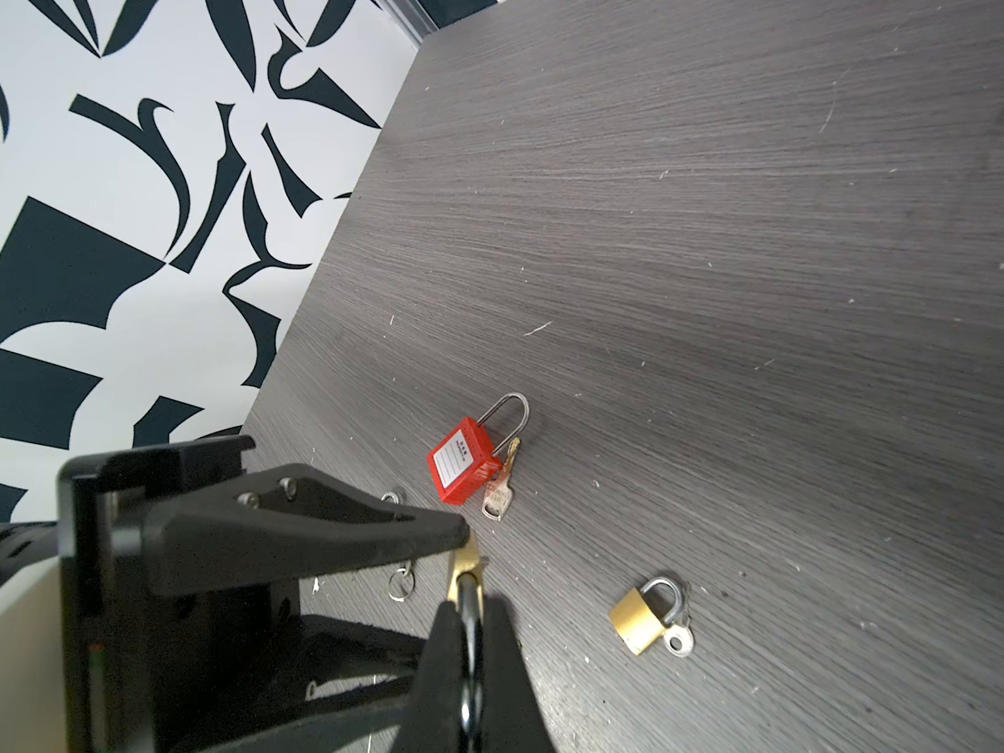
How far does the camera sit from the small key at pixel (x=496, y=500) (cm)? 28.3 centimetres.
wondering how long the brass padlock is
(Unit: cm) 3.6 centimetres.
